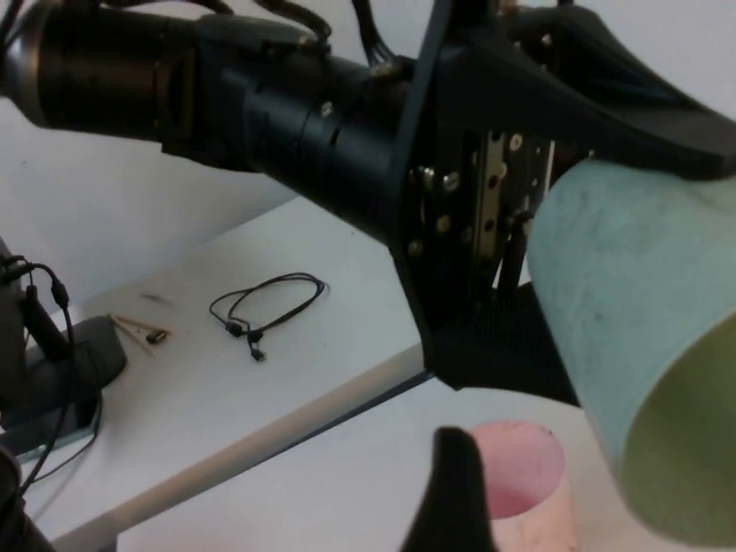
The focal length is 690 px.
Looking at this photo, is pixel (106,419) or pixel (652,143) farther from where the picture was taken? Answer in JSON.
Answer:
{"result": "pixel (106,419)"}
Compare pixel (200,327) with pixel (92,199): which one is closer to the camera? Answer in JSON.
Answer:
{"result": "pixel (200,327)"}
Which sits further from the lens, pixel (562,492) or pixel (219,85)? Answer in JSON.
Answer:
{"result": "pixel (562,492)"}
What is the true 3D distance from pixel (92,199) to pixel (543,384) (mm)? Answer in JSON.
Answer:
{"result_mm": 1332}
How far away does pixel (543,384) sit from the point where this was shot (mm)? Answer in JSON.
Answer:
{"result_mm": 212}
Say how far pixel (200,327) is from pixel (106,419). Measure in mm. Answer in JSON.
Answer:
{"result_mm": 185}
